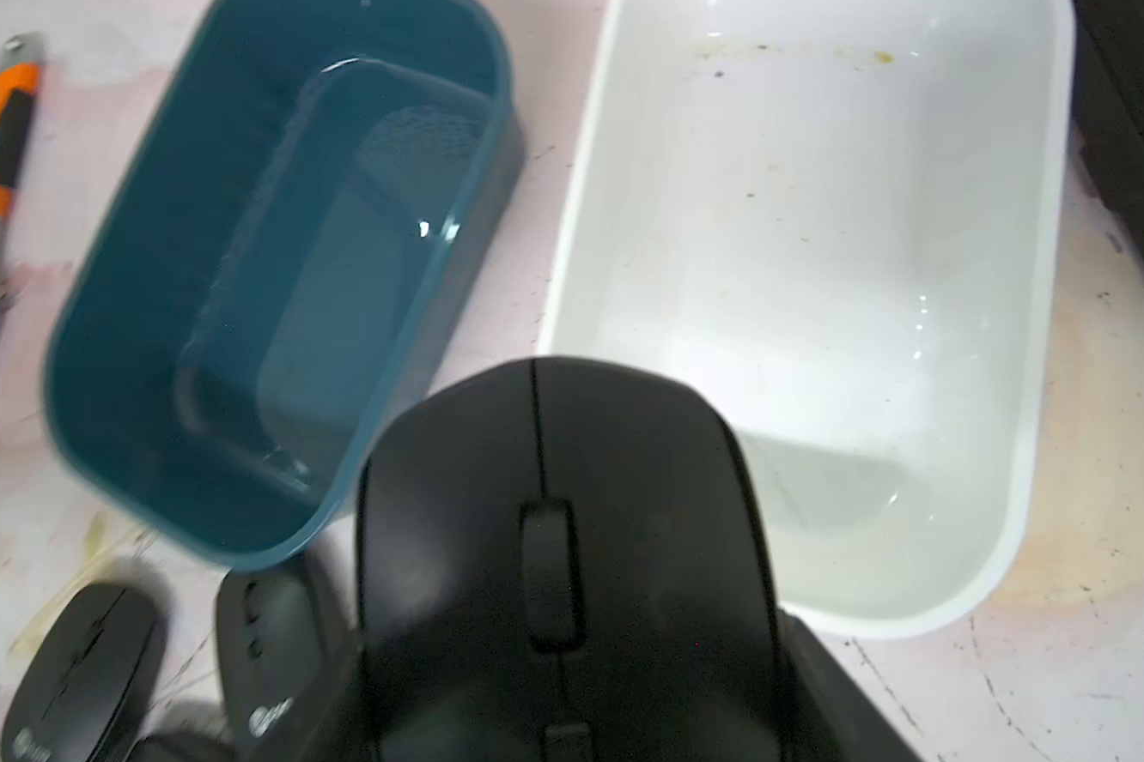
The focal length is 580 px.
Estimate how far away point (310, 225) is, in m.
0.316
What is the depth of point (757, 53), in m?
0.281
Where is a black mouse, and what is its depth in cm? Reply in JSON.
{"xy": [89, 678], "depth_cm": 27.4}
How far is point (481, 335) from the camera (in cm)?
28.9
